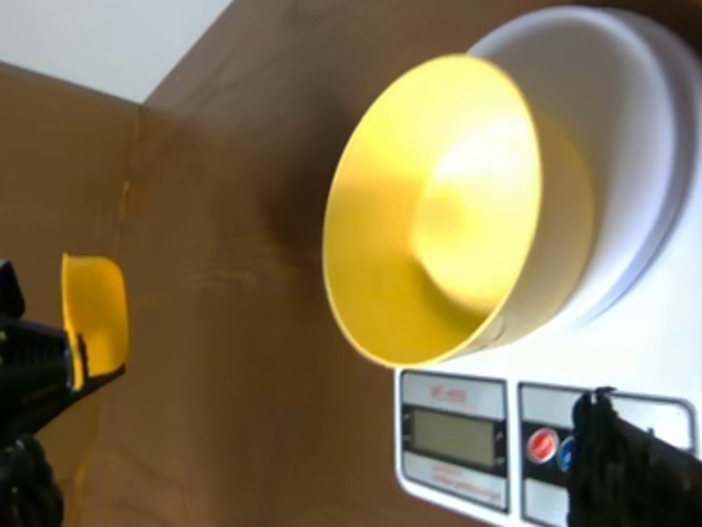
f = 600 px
claw alignment to the scale seen at (675,140): 12.3 centimetres right / 2.9 centimetres up
side shift to align with the bowl seen at (446,214): 7.0 centimetres right
the bowl seen at (446,214) depth value: 27.3 centimetres
depth reading for the scale seen at (675,140): 19.1 centimetres
